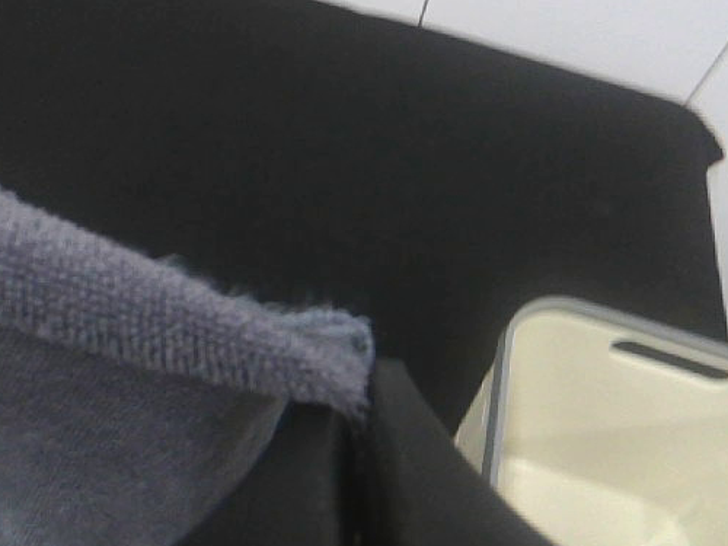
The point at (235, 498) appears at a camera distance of 7.9cm.
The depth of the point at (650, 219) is 79.3cm.
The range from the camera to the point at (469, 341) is 67.0cm.
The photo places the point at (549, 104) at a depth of 87.0cm.
